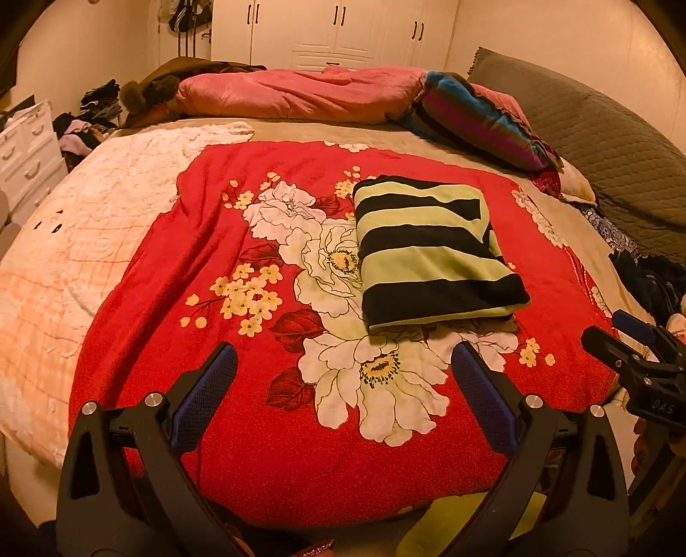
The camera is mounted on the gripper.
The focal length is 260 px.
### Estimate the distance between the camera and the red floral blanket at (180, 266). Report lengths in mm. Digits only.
275

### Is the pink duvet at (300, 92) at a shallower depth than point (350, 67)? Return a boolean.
true

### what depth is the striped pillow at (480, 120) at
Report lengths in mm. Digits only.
658

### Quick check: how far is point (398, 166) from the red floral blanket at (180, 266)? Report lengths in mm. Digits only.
487

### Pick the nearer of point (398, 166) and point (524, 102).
point (398, 166)

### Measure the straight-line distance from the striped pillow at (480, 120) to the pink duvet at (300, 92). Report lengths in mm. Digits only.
593

